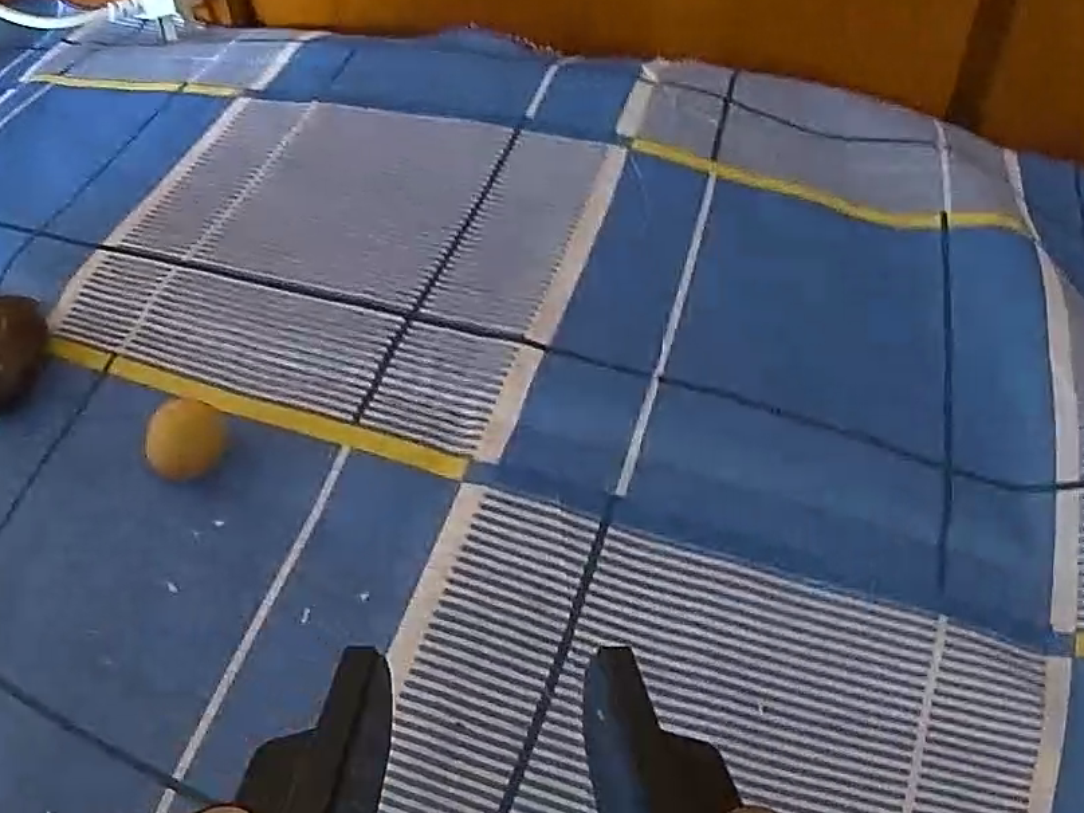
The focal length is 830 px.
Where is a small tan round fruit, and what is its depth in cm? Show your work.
Position in the image: (185, 436)
Endpoints: (177, 480), (193, 400)
Apparent size = sqrt((193 - 177)^2 + (480 - 400)^2) = 82 px
Actual size: about 2.3 cm
Distance = focal length * actual size / apparent size = 830 * 2.3 / 82 = 23.3 cm
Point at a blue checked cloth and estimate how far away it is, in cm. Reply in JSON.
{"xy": [969, 490], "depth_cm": 21.2}
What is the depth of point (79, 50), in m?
0.399
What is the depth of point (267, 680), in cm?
19.7
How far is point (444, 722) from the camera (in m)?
0.189
